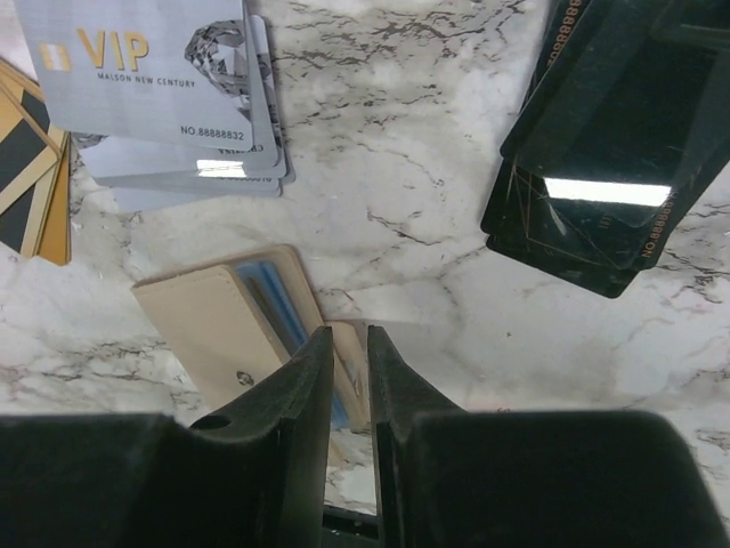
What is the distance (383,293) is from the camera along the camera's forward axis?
0.189 meters

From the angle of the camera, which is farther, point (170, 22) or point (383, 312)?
point (383, 312)

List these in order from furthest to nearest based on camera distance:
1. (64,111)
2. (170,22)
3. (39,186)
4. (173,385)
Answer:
(173,385) > (39,186) > (64,111) > (170,22)

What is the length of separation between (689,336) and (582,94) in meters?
0.104

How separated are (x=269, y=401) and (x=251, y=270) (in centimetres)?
11.4

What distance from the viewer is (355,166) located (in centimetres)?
16.4

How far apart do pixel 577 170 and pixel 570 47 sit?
3.6 centimetres

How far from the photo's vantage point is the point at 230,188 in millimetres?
177

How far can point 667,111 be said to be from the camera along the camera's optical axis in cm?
12.8

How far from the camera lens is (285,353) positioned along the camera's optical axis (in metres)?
0.193

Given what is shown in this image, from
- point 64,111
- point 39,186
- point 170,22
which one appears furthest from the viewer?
point 39,186

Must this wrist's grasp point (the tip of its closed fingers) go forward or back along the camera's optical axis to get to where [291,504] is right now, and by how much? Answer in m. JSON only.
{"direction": "back", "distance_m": 0.083}

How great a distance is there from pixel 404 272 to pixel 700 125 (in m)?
0.106

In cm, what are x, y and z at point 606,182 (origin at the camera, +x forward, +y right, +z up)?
(14.2, 7.6, 3.0)

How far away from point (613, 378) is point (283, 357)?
0.138 metres

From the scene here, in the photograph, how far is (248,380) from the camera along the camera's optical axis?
202mm

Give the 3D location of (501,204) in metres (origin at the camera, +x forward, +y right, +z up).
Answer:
(0.155, 0.046, 0.025)

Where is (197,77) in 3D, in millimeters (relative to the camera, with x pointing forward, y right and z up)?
(153, -59, 68)

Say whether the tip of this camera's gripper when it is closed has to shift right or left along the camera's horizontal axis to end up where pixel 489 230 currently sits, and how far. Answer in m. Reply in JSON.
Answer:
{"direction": "right", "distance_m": 0.050}

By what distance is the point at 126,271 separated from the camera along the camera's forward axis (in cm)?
21.5

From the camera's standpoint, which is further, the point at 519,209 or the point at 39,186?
the point at 39,186

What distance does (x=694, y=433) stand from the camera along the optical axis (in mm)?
190

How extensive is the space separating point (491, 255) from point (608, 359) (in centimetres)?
6.7

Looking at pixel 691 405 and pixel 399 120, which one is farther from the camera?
pixel 691 405

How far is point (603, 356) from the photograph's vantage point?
0.181 m

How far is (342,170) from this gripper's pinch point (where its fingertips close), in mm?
61

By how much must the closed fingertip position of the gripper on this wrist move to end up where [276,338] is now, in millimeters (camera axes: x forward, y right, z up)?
(40, -33, -7)
